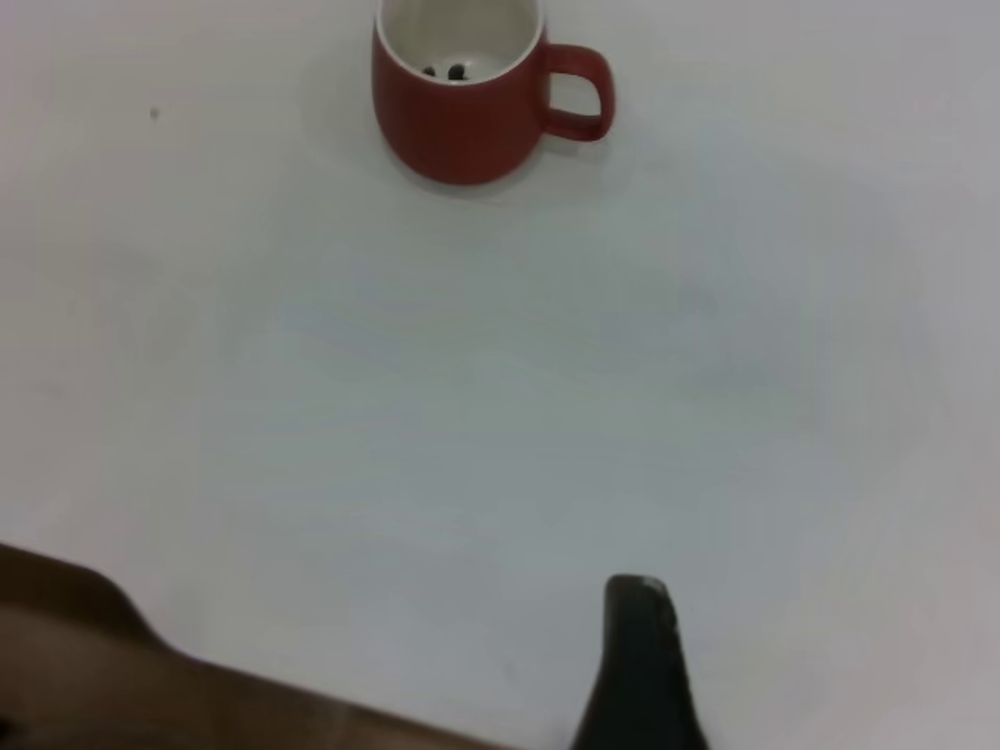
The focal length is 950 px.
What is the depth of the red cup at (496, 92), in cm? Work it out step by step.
Actual size ≈ 12.3 cm
Edge pixels: (372, 92), (614, 92)
Size in pixels = 614 − 372 = 242 px
Distance = focal length × actual size ÷ size in pixels = 950 × 12.3 ÷ 242 = 48.3 cm
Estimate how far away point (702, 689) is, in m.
0.43
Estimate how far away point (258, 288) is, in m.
0.49
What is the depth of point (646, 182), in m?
0.52
